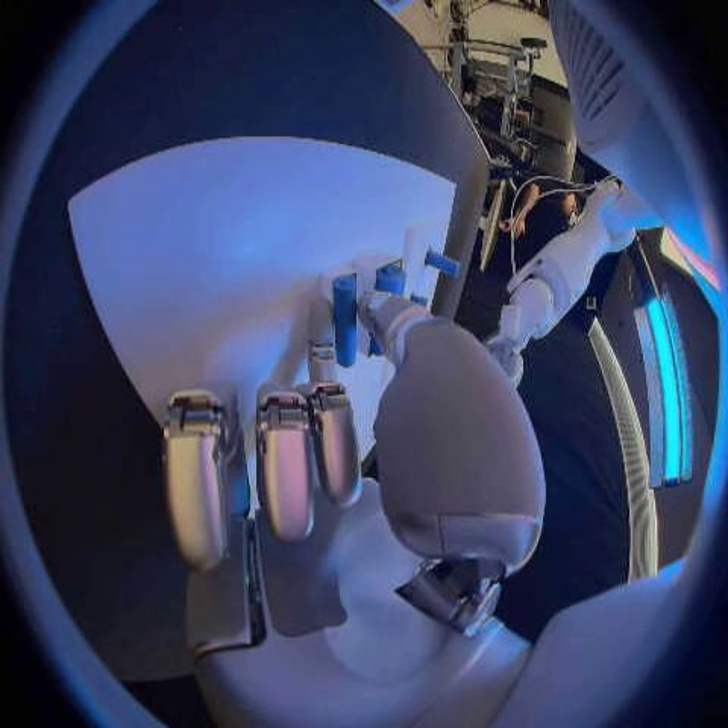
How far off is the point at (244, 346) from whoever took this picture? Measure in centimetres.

About 10.0 cm from the camera.

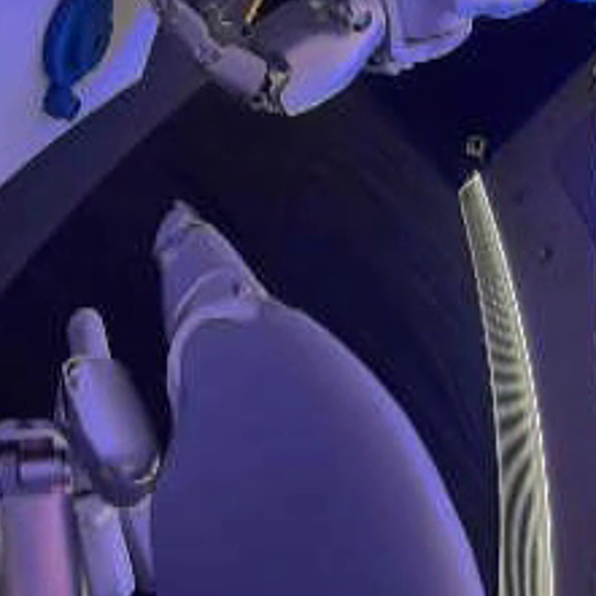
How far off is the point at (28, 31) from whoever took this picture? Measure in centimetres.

About 14.9 cm from the camera.

